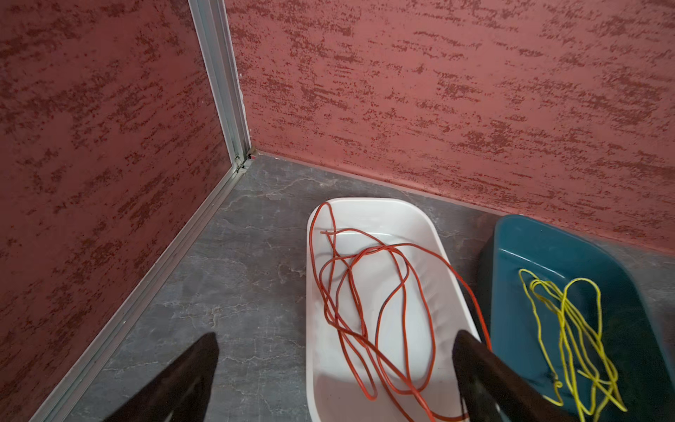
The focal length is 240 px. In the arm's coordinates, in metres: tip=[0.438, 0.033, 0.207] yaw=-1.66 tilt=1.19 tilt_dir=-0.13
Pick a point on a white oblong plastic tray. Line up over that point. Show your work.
White oblong plastic tray: pixel (365, 202)
Where the gripper would land: (315, 390)
Gap right in the image ≈ 0.059 m
Gap up in the image ≈ 0.197 m
Image right, in the arm's axes = (cos(yaw), sin(yaw)) = (cos(-1.66), sin(-1.66)) = (-0.089, -0.996)
Image up, in the arm's axes = (-sin(yaw), cos(yaw)) = (0.996, -0.089)
Move = gap right × image right + gap up × image up = 0.059 × (-0.089, -0.996) + 0.197 × (0.996, -0.089) = (0.191, -0.076) m
Target = tip + move = (0.438, 0.033) + (0.191, -0.076) = (0.629, -0.043) m
Distance to move = √(0.191² + (-0.076)²) = 0.206 m
Lined up before the move (within 0.02 m)? 0.206 ≥ 0.02, so no
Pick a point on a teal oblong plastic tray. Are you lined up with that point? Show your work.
Teal oblong plastic tray: pixel (512, 256)
Where the gripper would land: (315, 390)
Gap right in the image ≈ 0.296 m
Gap up in the image ≈ 0.164 m
Image right, in the arm's axes = (cos(yaw), sin(yaw)) = (cos(-1.66), sin(-1.66)) = (-0.089, -0.996)
Image up, in the arm's axes = (-sin(yaw), cos(yaw)) = (0.996, -0.089)
Move = gap right × image right + gap up × image up = 0.296 × (-0.089, -0.996) + 0.164 × (0.996, -0.089) = (0.137, -0.309) m
Target = tip + move = (0.438, 0.033) + (0.137, -0.309) = (0.575, -0.276) m
Distance to move = √(0.137² + (-0.309)²) = 0.338 m
Lined up (within 0.02 m)? 0.338 ≥ 0.02, so no
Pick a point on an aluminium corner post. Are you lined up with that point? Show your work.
Aluminium corner post: pixel (222, 91)
Where the gripper would land: (315, 390)
Gap right in the image ≈ -0.174 m
Gap up in the image ≈ 0.376 m
Image right, in the arm's axes = (cos(yaw), sin(yaw)) = (cos(-1.66), sin(-1.66)) = (-0.089, -0.996)
Image up, in the arm's axes = (-sin(yaw), cos(yaw)) = (0.996, -0.089)
Move = gap right × image right + gap up × image up = -0.174 × (-0.089, -0.996) + 0.376 × (0.996, -0.089) = (0.390, 0.140) m
Target = tip + move = (0.438, 0.033) + (0.390, 0.140) = (0.828, 0.173) m
Distance to move = √(0.390² + 0.140²) = 0.414 m
Lined up (within 0.02 m)? 0.414 ≥ 0.02, so no
